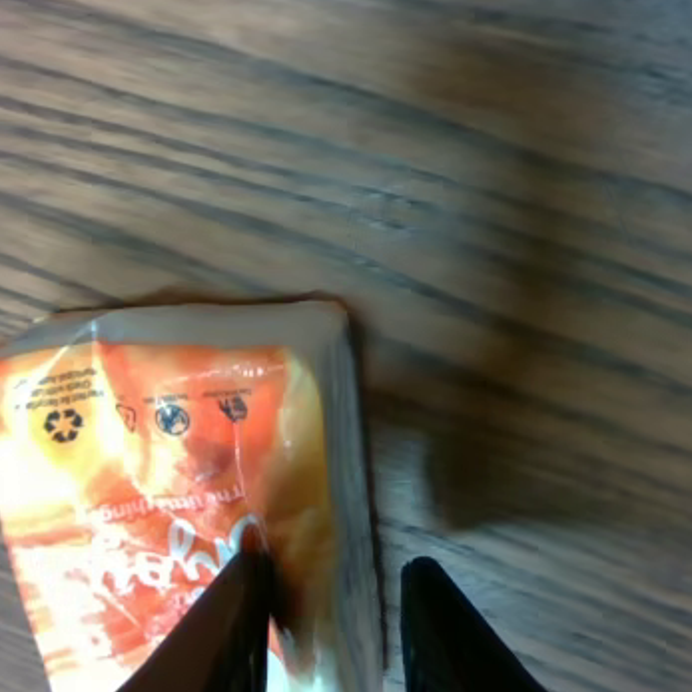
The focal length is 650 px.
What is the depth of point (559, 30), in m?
0.08
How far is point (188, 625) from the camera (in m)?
0.07
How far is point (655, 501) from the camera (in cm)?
9.6
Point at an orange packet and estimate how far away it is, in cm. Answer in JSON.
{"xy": [168, 415], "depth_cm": 8.9}
